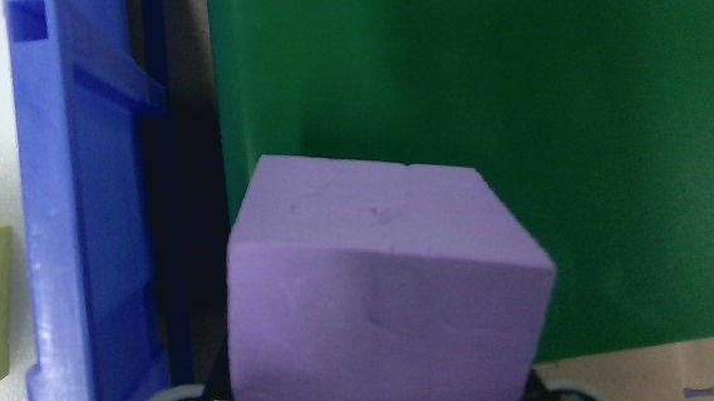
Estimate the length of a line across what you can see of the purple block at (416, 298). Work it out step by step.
Physical size: about 5.9 cm
Opposite edges: (227, 298), (550, 298)
Apparent size = 550 - 227 = 323 px
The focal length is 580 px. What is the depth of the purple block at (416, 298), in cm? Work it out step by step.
Depth = focal length * physical size / apparent size = 580 * 5.9 / 323 = 10.6 cm
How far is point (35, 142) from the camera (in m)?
0.135
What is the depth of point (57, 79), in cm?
13.6
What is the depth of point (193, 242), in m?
0.267
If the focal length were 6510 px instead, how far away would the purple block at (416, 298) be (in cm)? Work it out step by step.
Depth = focal length * physical size / apparent size = 6510 * 5.9 / 323 = 118.9 cm
